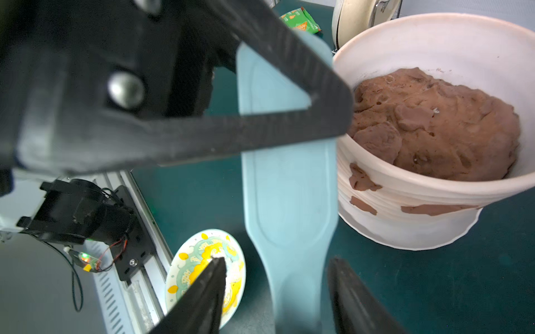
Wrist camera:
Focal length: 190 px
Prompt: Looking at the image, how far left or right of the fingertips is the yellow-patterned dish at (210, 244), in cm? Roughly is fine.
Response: left 10 cm

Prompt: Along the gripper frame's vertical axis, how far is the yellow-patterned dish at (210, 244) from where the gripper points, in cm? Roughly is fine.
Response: down 15 cm

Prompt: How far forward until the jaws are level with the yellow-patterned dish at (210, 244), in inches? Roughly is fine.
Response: 6 in

